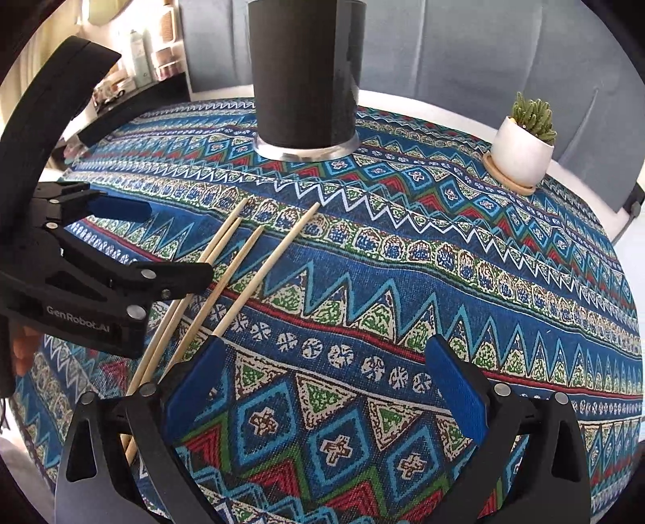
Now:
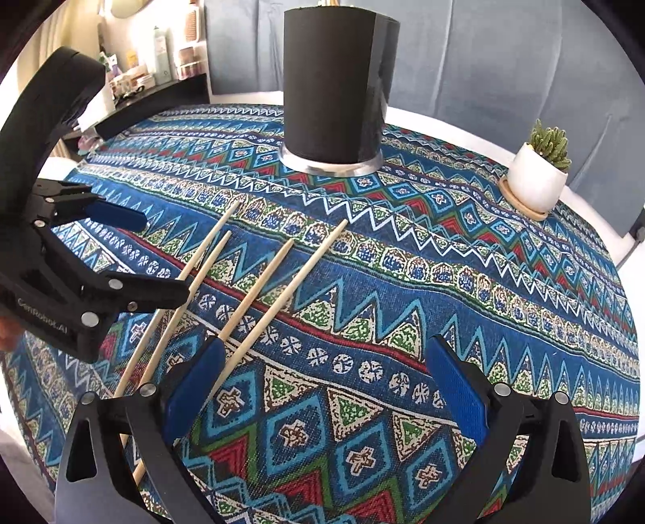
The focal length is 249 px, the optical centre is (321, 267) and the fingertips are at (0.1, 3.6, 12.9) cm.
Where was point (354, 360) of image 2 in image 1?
[324, 344]
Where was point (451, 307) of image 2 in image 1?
[429, 285]
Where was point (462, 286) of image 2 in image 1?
[441, 263]
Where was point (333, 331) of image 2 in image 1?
[303, 315]
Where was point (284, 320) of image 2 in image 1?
[254, 306]
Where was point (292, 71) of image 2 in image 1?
[260, 61]
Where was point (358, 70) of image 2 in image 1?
[324, 54]
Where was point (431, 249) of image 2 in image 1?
[408, 227]
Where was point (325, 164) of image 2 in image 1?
[299, 150]
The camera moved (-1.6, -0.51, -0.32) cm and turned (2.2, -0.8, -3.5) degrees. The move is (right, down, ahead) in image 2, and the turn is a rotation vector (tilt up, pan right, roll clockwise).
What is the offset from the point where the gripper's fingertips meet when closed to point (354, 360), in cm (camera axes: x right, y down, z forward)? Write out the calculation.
Match in image 1: (324, 344)
Lens distortion: small
Corrected for the turn = (324, 344) rotated by (-2.2, 0.8, 3.5) degrees = (322, 355)
Parallax in x = 322 - 354 = -32 px
Pixels from centre = 322 - 321 = 1 px
Depth = (focal length * move right - pixels from centre * move ahead) / parallax = (249 * (-1.6) - 1 * (-0.32)) / (-32) = (-398.4 - (-0.32)) / (-32) = -398.08 / (-32) = 12.4 cm
Right of the camera ~ 1.7 cm
Down from the camera ~ 4.9 cm
Offset = (right, down, depth) - fingertips = (1.7, 4.9, 12.4) - (0.1, 3.6, 12.9) = (1.6, 1.3, -0.5) cm
Between the fingers? maybe
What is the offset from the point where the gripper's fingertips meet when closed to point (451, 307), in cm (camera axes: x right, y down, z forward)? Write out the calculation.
Match in image 1: (429, 285)
Lens distortion: too large to triangulate
Estimated depth ~ 14.3 cm
Right of the camera ~ 8.3 cm
Down from the camera ~ 2.5 cm
Offset = (right, down, depth) - fingertips = (8.3, 2.5, 14.3) - (0.1, 3.6, 12.9) = (8.2, -1.1, 1.4) cm
Between the fingers? no
